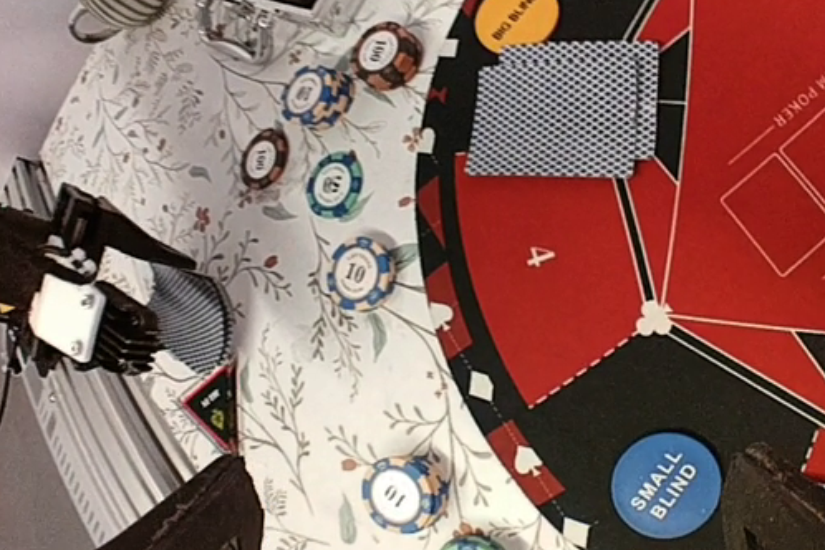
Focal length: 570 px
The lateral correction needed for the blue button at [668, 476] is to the right.
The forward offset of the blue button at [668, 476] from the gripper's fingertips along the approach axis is 8.0 cm.
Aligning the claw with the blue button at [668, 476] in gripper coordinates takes 7.7 cm to the right and 11.0 cm down.
